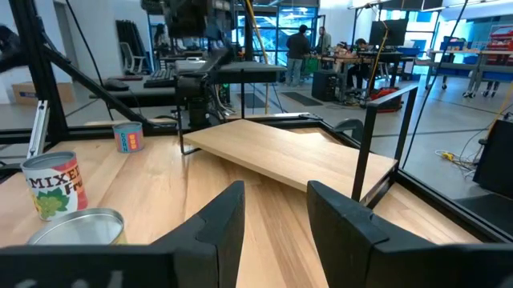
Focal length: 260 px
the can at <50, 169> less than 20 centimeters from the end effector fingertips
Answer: no
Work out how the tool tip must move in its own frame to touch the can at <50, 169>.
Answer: 29.1 centimeters left, 9.9 centimeters down and 22.6 centimeters forward
